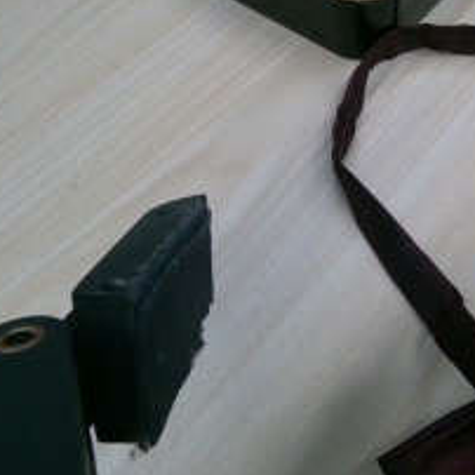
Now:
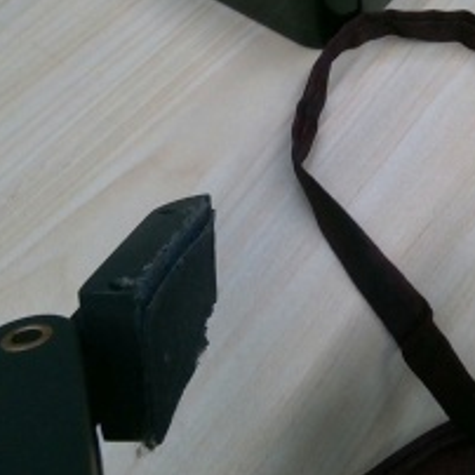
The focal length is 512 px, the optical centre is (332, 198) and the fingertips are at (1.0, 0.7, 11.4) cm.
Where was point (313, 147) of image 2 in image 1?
[351, 148]
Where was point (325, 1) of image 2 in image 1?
[364, 14]
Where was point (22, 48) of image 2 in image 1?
[83, 54]
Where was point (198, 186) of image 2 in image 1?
[243, 182]
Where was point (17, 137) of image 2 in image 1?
[77, 134]
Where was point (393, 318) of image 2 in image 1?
[426, 306]
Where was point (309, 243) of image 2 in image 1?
[346, 235]
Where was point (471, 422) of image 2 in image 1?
out of view
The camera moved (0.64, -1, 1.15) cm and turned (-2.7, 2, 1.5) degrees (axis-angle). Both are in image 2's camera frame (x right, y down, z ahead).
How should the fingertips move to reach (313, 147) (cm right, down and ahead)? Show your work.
Match in image 1: (351, 148)
Lens distortion: small
With the camera's turn undone = (351, 148) rotated by (2.7, -2, -1.5) degrees = (332, 123)
Parallax in y = 123 - 147 = -24 px
Pixels from centre = 123 - 198 = -75 px
Depth = (focal length × move down - pixels from centre × move ahead) / parallax = (512 × (-1) - (-75) × 1.15) / (-24) = (-512 - (-86.25)) / (-24) = -425.75 / (-24) = 17.7 cm
Right of the camera = (x - centre x) × depth / focal length = (313 - 332) × 17.7 / 512 = -0.7 cm
Down from the camera = (y - centre y) × depth / focal length = (147 - 198) × 17.7 / 512 = -1.8 cm
Offset = (right, down, depth) - fingertips = (-0.7, -1.8, 17.7) - (1.0, 0.7, 11.4) = (-1.7, -2.5, 6.3) cm
Between the fingers? no
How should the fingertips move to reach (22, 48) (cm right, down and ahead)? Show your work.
Match in image 1: (83, 54)
Lens distortion: small
With the camera's turn undone = (83, 54) rotated by (2.7, -2, -1.5) degrees = (53, 32)
Parallax in x = 53 - 22 = 31 px
Pixels from centre = 53 - 332 = -279 px
Depth = (focal length × move right - pixels from centre × move ahead) / parallax = (512 × 0.64 - (-279) × 1.15) / 31 = (327.68 - (-320.85)) / 31 = 648.53 / 31 = 20.9 cm
Right of the camera ≈ -12.8 cm
Down from the camera ≈ -6.2 cm
Offset = (right, down, depth) - fingertips = (-12.8, -6.2, 20.9) - (1.0, 0.7, 11.4) = (-13.8, -6.9, 9.5) cm
Between the fingers? no
